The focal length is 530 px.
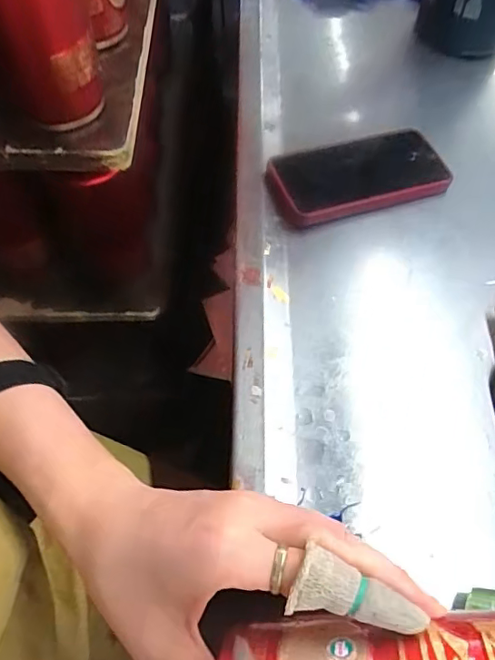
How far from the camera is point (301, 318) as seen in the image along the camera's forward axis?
1.432ft

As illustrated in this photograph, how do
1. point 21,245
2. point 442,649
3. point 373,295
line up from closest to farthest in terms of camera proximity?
point 442,649 → point 373,295 → point 21,245

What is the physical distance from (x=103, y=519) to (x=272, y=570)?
8.7cm

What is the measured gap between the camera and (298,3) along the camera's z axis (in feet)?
2.38

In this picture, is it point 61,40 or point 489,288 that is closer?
point 61,40

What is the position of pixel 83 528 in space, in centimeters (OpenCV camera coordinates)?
(-7.8, 9.7, 24.6)

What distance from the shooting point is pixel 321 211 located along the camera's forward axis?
1.583ft

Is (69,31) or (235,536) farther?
(69,31)

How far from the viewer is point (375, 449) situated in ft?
1.22

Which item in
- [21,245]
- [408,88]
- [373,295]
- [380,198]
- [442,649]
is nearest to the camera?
[442,649]

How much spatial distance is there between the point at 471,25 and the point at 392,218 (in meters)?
0.33

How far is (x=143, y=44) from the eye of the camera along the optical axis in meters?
0.55

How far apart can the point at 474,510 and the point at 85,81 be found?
1.442 ft

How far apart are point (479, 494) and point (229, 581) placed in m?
0.23

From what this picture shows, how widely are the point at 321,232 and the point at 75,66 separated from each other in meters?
0.23

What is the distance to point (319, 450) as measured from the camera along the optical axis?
373 mm

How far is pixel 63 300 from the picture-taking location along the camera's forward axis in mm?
661

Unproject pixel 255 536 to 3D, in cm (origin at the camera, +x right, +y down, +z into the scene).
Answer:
(0.4, 9.1, 22.0)

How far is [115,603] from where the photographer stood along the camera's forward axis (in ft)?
0.74

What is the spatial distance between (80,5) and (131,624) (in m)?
0.41

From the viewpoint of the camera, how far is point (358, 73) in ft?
2.56

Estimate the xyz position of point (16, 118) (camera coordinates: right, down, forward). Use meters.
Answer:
(-0.189, -0.170, 0.469)

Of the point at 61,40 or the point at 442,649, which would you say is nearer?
the point at 442,649
